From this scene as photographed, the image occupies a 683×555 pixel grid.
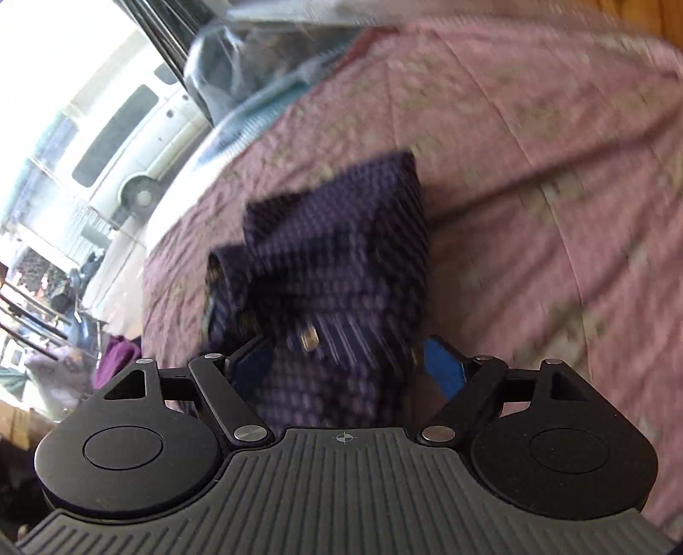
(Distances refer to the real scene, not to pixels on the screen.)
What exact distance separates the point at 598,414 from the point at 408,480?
52mm

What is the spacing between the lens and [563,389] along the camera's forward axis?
0.249ft

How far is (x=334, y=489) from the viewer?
1.85 inches

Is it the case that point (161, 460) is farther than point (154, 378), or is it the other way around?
point (154, 378)

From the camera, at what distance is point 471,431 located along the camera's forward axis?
6.4 cm

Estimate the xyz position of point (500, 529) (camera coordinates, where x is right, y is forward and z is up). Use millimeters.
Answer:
(24, 35, -38)

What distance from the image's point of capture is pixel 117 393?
0.235 feet

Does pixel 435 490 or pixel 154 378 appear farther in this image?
pixel 154 378

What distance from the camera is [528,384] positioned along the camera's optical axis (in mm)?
84

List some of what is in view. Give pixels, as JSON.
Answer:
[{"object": "van", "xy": [127, 141]}]

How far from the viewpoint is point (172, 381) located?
0.085 meters

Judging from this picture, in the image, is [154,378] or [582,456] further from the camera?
[154,378]

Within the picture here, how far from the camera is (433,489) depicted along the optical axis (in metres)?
0.046

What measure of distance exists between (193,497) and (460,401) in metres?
0.064

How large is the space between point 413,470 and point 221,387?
55 mm

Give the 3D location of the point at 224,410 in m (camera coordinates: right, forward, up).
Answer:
(-0.030, 0.069, -0.029)

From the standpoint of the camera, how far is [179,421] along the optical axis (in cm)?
6.0
